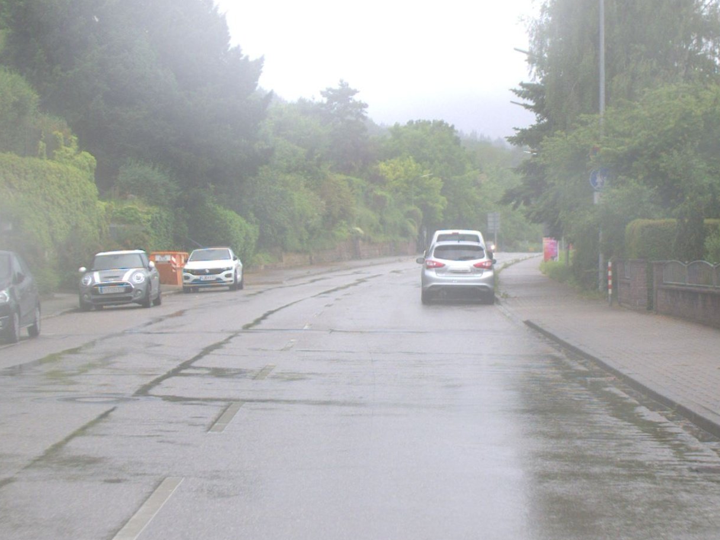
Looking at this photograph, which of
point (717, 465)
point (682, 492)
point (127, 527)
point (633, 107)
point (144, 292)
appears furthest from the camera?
point (633, 107)

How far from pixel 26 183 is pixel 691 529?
167 feet

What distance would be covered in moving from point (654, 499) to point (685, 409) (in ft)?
20.8

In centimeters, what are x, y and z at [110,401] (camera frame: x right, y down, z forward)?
(-235, 123, 1908)

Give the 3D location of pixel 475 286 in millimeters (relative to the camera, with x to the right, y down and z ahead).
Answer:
(2745, 380, 48390)

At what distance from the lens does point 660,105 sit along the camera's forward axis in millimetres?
50024

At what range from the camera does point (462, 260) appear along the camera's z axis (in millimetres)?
48610

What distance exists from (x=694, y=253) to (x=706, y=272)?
2.64 m

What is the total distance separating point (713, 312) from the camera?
111 feet

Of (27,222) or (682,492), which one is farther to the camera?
(27,222)

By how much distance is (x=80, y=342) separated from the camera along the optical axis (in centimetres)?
3033

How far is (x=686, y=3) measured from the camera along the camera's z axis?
5990 centimetres

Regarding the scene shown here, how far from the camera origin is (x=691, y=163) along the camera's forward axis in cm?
4690

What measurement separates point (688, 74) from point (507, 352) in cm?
1542

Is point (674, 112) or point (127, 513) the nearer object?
point (127, 513)

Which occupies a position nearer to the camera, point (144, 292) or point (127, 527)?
point (127, 527)

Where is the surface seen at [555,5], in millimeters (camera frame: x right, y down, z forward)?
(5951, -8027, 61956)

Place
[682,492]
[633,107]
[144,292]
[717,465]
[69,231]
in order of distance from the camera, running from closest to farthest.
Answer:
[682,492], [717,465], [144,292], [633,107], [69,231]

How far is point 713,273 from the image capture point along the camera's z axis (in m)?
34.4

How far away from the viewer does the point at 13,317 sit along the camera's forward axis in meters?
30.9

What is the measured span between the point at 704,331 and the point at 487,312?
59.0 feet

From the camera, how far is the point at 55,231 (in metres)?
64.3

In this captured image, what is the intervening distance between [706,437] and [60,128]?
57832 millimetres
